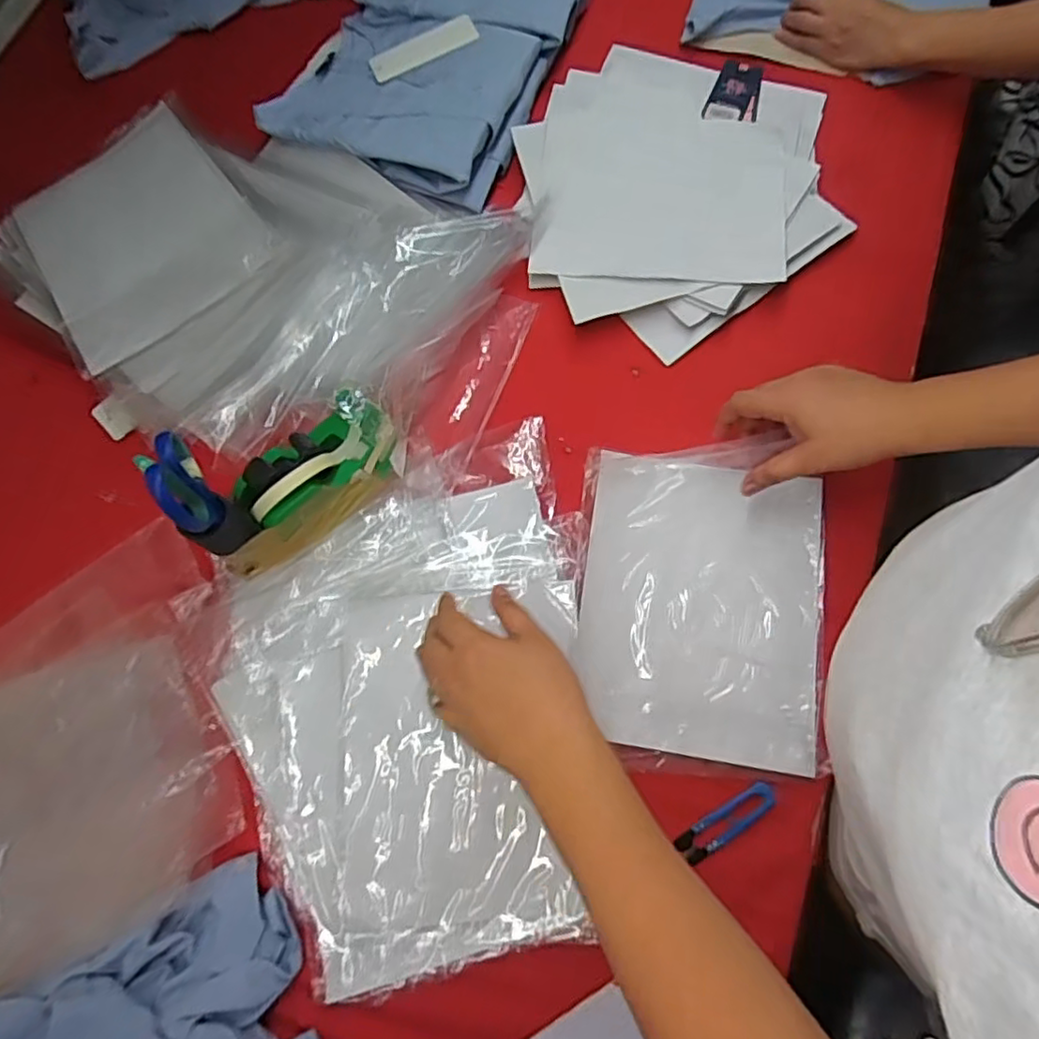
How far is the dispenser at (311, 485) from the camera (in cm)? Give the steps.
Edge pixels: (226, 561), (397, 438)
Real size ≈ 19.0 cm
Apparent size = √((397 - 226)² + (561 - 438)²) = 211 px
Focal length ≈ 640 px
Distance = focal length · real size / apparent size = 640 · 19.0 / 211 = 57.6 cm
